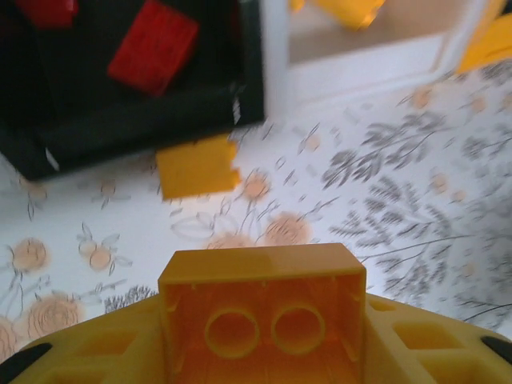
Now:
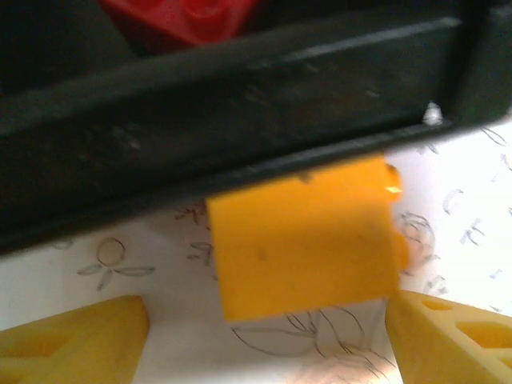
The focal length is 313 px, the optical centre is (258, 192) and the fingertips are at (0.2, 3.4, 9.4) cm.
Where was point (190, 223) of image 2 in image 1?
[149, 174]
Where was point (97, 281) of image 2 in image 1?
[101, 203]
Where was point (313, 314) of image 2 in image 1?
[211, 219]
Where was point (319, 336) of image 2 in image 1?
[215, 229]
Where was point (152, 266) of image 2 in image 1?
[129, 195]
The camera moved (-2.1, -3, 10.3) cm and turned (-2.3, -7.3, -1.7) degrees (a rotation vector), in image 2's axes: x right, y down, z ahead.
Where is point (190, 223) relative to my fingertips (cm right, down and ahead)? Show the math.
In image 1: (149, 174)
Lens distortion: small
Corrected for the turn = (149, 174) rotated by (2.3, 7.3, 1.7) degrees = (193, 160)
Shift in y = 160 - 223 = -63 px
Pixels from centre = 160 - 192 = -32 px
Depth = (focal length · move down - pixels from centre · move ahead) / shift = (313 · (-3) - (-32) · 10.3) / (-63) = (-939 - (-329.6)) / (-63) = -609.4 / (-63) = 9.7 cm
Right of the camera = (x - centre x) · depth / focal length = (190 - 258) · 9.7 / 313 = -2.1 cm
Down from the camera = (y - centre y) · depth / focal length = (223 - 192) · 9.7 / 313 = 1.0 cm
From the fingertips = (right, down, depth) - fingertips = (-2.1, 1.0, 9.7) - (0.2, 3.4, 9.4) = (-2.3, -2.4, 0.3) cm
Would the fingertips close on that exact spot? no
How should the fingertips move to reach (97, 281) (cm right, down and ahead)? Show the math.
In image 1: (101, 203)
Lens distortion: small
Corrected for the turn = (101, 203) rotated by (2.3, 7.3, 1.7) degrees = (148, 186)
Shift in y = 186 - 281 = -95 px
Pixels from centre = 186 - 192 = -6 px
Depth = (focal length · move down - pixels from centre · move ahead) / shift = (313 · (-3) - (-6) · 10.3) / (-95) = (-939 - (-61.8)) / (-95) = -877.2 / (-95) = 9.2 cm
Right of the camera = (x - centre x) · depth / focal length = (97 - 258) · 9.2 / 313 = -4.7 cm
Down from the camera = (y - centre y) · depth / focal length = (281 - 192) · 9.2 / 313 = 2.6 cm
From the fingertips = (right, down, depth) - fingertips = (-4.7, 2.6, 9.2) - (0.2, 3.4, 9.4) = (-4.9, -0.8, -0.2) cm
Would the fingertips close on that exact spot? maybe
